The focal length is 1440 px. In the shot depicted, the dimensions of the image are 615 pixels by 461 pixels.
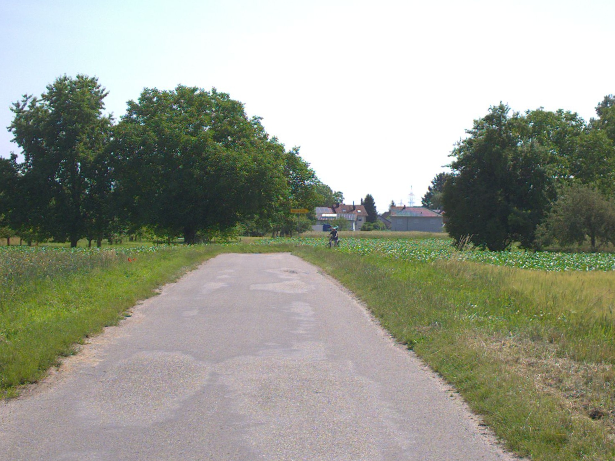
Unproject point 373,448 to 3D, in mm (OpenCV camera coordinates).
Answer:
(428, 1396, 9248)

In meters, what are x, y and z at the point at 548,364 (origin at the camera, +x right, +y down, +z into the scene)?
(2.19, 1.22, 13.09)

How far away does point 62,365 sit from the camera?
14044mm

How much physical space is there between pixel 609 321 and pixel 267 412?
5832 millimetres

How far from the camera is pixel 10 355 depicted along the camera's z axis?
43.8ft

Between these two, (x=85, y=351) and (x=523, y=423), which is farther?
(x=85, y=351)

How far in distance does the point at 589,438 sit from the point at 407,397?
112 inches

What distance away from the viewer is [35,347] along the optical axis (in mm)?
14394

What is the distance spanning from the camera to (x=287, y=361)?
47.5 ft

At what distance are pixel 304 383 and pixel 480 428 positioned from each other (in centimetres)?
267

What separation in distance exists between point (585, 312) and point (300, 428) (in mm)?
8083

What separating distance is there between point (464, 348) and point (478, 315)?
2246 millimetres

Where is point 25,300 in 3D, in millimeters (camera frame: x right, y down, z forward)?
(-4146, 1025, 21141)

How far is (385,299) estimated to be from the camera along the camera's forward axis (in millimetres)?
23447

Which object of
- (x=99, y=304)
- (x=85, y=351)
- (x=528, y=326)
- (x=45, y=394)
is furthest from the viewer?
(x=99, y=304)

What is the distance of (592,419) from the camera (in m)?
10.0

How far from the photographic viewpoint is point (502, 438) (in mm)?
9785

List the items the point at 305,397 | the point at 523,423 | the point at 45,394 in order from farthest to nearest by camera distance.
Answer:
the point at 45,394 > the point at 305,397 > the point at 523,423

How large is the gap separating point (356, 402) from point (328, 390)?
0.75 m

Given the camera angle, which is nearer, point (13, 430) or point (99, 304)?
point (13, 430)

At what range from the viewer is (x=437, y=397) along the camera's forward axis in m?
11.7

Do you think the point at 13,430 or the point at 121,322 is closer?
the point at 13,430

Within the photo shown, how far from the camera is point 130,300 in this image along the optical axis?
23046mm
